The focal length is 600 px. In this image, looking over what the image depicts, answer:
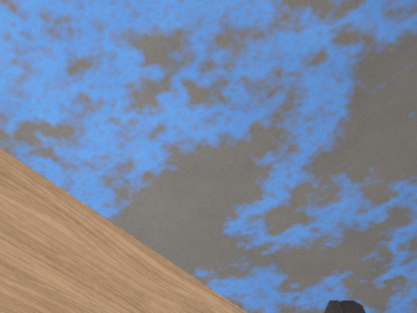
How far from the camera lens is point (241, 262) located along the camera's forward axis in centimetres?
47.6

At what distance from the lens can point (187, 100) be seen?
364 mm

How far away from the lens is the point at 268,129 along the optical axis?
38.7 cm

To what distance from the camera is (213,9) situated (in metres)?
0.325

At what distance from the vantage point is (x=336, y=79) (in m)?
0.366

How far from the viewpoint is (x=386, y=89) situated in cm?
37.6
